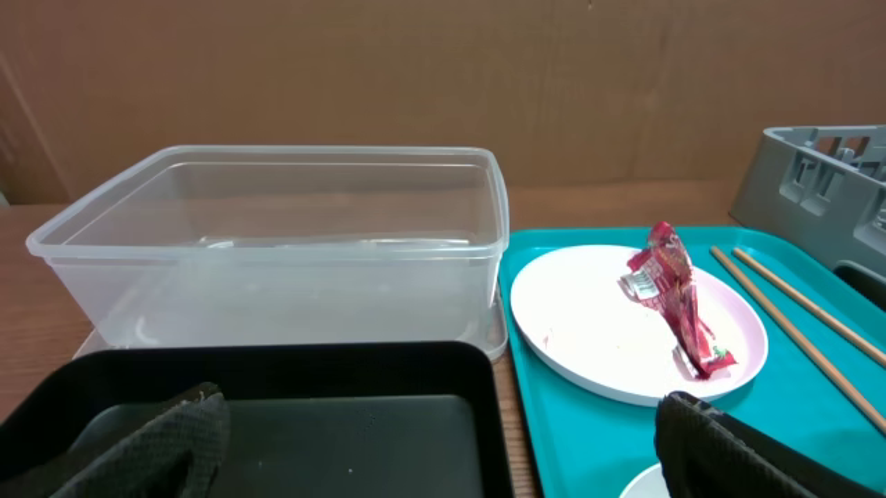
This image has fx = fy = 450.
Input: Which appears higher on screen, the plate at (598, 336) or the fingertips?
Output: The plate at (598, 336) is higher in the picture.
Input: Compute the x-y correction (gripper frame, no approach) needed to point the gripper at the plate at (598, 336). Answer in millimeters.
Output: The sideways and vertical offset from the gripper's axis to the plate at (598, 336) is 119 millimeters to the right and 141 millimeters down.
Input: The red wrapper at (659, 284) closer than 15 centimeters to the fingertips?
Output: No.
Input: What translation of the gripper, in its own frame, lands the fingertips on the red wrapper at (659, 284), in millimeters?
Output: Go 176 millimeters to the right, 115 millimeters down and 248 millimeters forward.
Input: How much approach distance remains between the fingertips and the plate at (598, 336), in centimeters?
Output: The plate at (598, 336) is 21.3 centimeters ahead.
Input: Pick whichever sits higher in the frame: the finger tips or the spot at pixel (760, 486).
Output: In the frame, the finger tips appear higher than the spot at pixel (760, 486).
